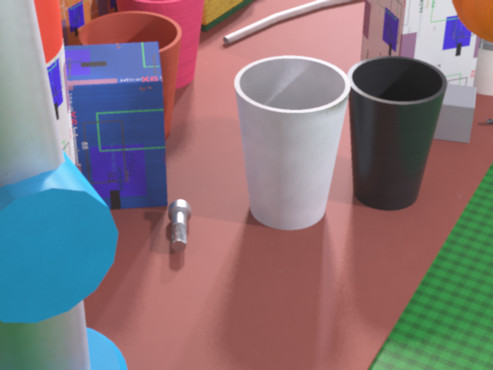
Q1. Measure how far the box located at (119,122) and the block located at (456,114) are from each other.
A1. Approximately 26cm.

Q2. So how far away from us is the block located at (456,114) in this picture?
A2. I'd estimate 78cm.

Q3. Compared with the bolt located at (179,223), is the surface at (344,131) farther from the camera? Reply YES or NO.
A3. YES.

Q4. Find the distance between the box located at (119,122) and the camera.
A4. The camera is 68cm from the box located at (119,122).

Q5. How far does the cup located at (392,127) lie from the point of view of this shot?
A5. Somewhere near 67cm.

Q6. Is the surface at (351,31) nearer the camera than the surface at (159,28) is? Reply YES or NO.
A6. NO.

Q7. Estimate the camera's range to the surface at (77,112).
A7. It's 67cm away.

